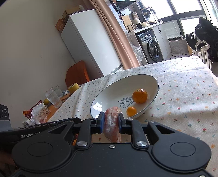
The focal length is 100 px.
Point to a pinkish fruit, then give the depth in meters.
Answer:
(112, 122), 0.113 meters

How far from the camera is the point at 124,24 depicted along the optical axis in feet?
4.756

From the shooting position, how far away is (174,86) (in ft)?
0.799

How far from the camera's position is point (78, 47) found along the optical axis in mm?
1154

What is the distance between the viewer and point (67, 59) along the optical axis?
141.6cm

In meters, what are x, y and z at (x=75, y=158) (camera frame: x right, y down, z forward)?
(-0.018, 0.037, 0.042)

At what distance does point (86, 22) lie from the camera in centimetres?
98.4

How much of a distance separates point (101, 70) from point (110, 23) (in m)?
0.631

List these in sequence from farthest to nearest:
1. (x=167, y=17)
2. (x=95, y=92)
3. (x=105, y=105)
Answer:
(x=167, y=17)
(x=95, y=92)
(x=105, y=105)

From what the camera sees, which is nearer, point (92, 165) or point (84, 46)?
point (92, 165)

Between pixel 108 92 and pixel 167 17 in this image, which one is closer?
pixel 108 92

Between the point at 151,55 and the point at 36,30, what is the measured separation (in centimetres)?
195.3

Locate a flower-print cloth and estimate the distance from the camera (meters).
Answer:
(184,98), 0.192 meters

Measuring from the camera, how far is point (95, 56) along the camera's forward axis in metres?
1.089

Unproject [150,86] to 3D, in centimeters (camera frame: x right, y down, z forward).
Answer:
(11.6, -0.6, 26.8)

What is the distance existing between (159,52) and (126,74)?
1755 mm

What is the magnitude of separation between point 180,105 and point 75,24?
1166 millimetres

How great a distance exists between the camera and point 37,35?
1.090 m

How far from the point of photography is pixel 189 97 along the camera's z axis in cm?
18.3
